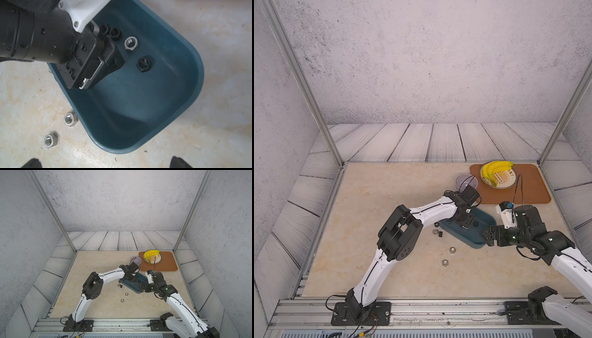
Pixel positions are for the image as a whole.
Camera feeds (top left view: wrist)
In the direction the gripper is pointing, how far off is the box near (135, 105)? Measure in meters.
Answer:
Approx. 0.125 meters
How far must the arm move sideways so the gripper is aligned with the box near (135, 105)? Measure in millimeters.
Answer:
Right by 47 millimeters
